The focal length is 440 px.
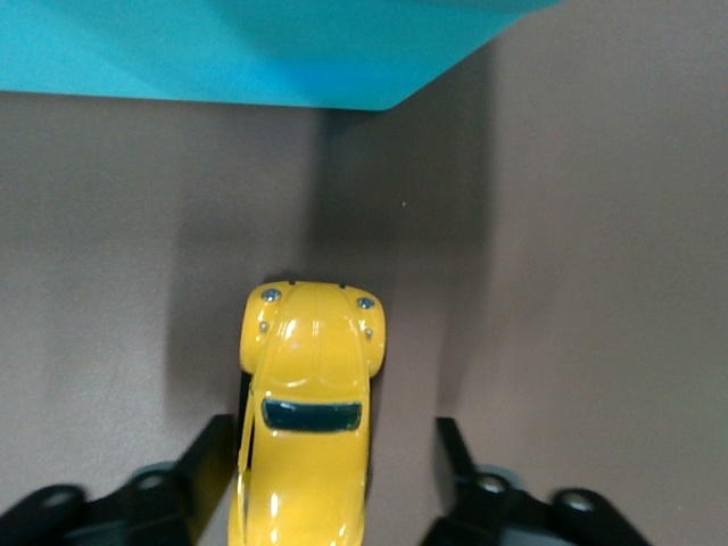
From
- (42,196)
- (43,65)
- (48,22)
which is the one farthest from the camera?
(42,196)

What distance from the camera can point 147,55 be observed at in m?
0.106

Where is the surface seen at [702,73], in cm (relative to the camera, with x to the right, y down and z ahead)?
(14.2, -8.5, 18.5)

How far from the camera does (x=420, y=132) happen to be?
0.539ft

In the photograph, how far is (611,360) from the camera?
0.613 feet

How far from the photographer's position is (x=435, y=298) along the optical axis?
170 mm

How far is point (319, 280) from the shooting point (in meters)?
0.162

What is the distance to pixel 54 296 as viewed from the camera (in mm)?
146

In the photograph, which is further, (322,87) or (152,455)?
(152,455)

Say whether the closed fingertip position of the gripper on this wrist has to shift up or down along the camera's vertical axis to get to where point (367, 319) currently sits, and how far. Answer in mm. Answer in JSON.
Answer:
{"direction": "up", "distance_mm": 45}

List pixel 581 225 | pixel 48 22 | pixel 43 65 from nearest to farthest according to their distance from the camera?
pixel 48 22, pixel 43 65, pixel 581 225

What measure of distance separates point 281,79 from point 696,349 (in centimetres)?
20.6

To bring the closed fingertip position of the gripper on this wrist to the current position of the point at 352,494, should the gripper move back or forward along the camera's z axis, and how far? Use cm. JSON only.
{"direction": "back", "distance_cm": 2.9}

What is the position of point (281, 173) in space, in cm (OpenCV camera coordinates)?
(-3.0, -3.6, 15.7)

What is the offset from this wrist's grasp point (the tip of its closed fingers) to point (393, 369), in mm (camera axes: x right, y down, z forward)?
(21, -24, 5)

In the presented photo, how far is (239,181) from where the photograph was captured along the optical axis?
0.154m

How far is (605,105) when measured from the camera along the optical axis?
177 millimetres

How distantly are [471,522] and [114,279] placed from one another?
132 mm

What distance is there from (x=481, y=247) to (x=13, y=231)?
163mm

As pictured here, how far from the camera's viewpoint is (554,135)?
174 mm

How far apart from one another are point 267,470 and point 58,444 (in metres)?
0.079

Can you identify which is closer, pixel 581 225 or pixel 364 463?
pixel 364 463

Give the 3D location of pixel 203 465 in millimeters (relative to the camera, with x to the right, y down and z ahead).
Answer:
(-47, 55, 127)

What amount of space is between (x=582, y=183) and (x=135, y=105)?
0.558 ft

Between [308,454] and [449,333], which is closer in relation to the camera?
[308,454]

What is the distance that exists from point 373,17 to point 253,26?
0.98 inches

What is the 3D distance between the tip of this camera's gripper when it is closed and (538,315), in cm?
9.3
